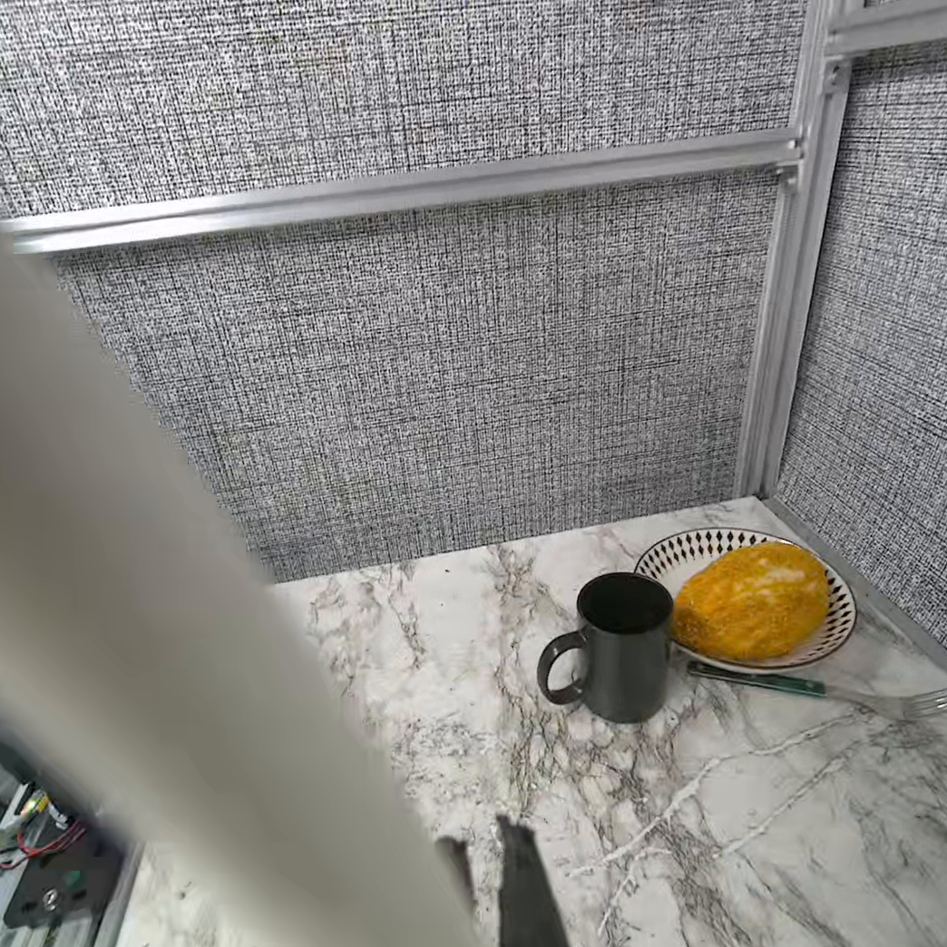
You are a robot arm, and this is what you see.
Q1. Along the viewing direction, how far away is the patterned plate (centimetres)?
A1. It's roughly 69.3 centimeters from the lens.

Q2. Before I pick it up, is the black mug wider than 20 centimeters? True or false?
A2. False.

